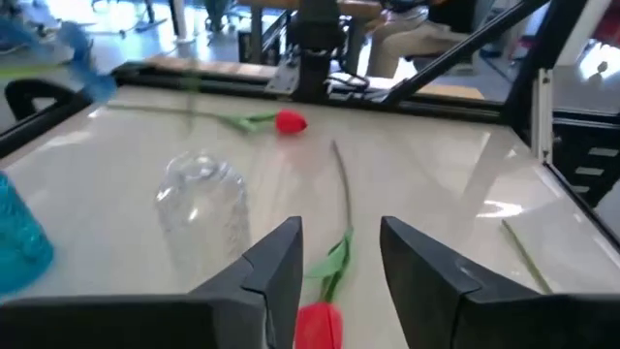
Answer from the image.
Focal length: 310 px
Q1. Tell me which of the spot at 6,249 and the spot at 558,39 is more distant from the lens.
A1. spot at 558,39

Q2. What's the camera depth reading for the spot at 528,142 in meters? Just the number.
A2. 0.507

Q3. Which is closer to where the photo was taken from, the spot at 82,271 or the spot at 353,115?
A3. spot at 82,271

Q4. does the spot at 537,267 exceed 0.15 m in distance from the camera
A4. yes

